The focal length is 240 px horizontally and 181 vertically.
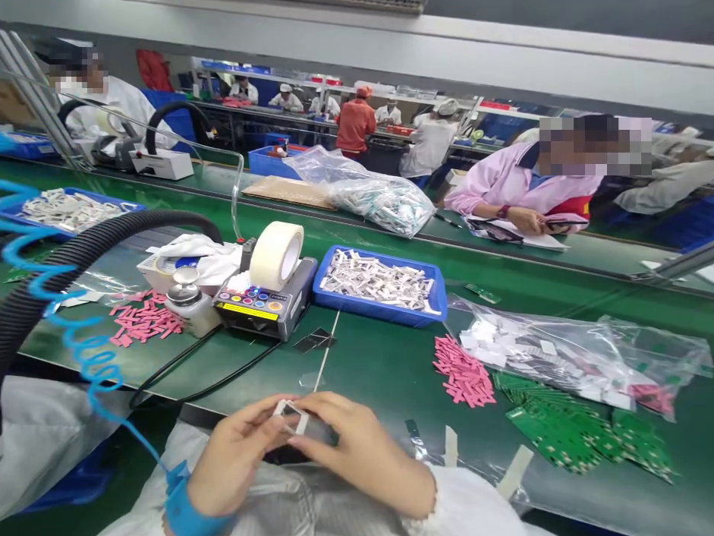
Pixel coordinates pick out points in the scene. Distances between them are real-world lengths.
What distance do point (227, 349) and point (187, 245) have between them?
240 mm

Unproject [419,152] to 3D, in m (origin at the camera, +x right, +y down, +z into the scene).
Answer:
(0.725, -1.836, 2.985)

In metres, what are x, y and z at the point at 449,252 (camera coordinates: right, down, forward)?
(0.515, -0.123, 1.481)

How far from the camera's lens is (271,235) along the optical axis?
261mm

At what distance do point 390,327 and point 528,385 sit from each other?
0.246m

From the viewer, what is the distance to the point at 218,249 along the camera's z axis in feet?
1.249

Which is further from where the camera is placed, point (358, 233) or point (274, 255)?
point (358, 233)

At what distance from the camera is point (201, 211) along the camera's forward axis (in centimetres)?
113.2

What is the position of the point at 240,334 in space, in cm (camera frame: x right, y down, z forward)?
(-20.5, 15.6, 38.7)

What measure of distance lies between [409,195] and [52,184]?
141.3 centimetres

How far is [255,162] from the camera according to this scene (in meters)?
1.781

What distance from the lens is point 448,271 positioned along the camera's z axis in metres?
1.225

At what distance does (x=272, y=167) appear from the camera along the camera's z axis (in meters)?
1.837

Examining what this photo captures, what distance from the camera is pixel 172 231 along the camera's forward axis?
50.4 centimetres

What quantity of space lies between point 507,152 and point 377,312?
42.22 inches

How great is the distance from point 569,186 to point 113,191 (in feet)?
6.368

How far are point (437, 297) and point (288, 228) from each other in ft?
1.177

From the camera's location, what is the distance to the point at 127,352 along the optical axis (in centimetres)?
31.3

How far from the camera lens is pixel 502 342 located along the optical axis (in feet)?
1.677
